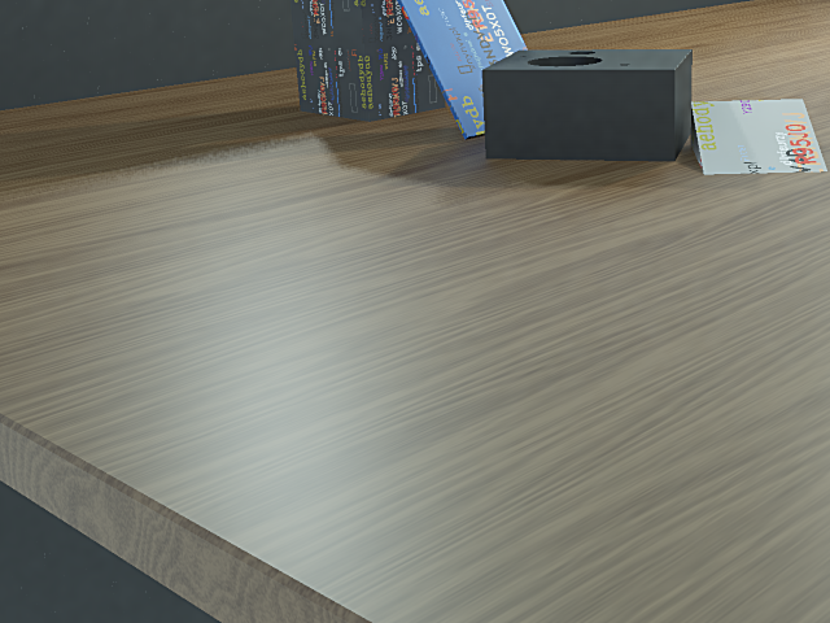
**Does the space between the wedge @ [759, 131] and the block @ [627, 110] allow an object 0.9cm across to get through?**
No.

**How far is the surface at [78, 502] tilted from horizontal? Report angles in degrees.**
About 90°.

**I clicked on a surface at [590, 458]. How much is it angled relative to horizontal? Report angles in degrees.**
About 0°.

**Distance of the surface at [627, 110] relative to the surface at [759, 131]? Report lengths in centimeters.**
About 9.0cm.

